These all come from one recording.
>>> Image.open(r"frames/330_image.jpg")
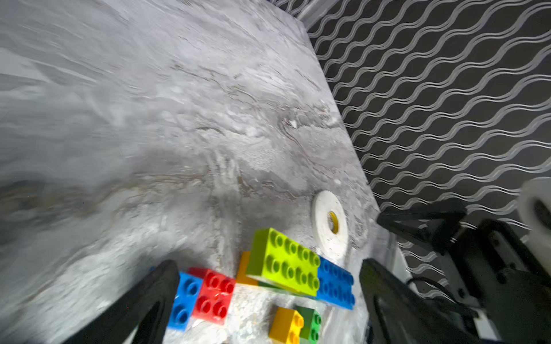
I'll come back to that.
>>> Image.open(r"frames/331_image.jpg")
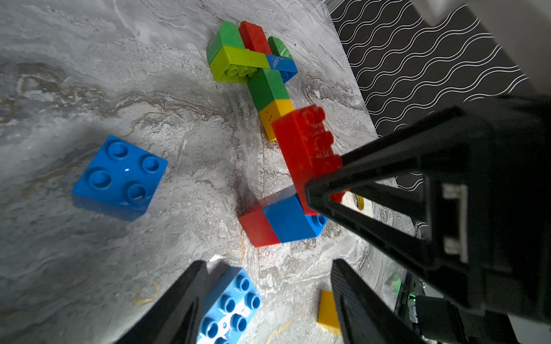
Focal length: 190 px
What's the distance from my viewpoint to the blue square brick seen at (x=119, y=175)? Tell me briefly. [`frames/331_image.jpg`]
Around 3.9 inches.
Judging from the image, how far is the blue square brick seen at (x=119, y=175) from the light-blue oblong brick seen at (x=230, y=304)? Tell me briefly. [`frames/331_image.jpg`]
Around 4.3 inches.
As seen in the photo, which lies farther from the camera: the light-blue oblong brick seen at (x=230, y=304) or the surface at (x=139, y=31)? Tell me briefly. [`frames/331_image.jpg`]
The surface at (x=139, y=31) is deeper.
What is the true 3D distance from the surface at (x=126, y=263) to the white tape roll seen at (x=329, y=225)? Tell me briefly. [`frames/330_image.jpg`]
Around 12.9 inches, point to point.
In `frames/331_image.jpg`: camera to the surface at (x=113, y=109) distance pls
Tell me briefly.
Roughly 5.5 inches.
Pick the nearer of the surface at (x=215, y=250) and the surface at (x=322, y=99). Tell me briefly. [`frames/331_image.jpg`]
I'd say the surface at (x=215, y=250).
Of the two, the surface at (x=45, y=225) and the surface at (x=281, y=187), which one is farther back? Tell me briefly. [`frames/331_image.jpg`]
I think the surface at (x=281, y=187).
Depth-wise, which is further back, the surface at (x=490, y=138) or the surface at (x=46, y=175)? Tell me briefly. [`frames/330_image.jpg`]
The farther one is the surface at (x=490, y=138).
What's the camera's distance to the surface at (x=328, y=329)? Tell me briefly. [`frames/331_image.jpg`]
Close to 8.6 inches.
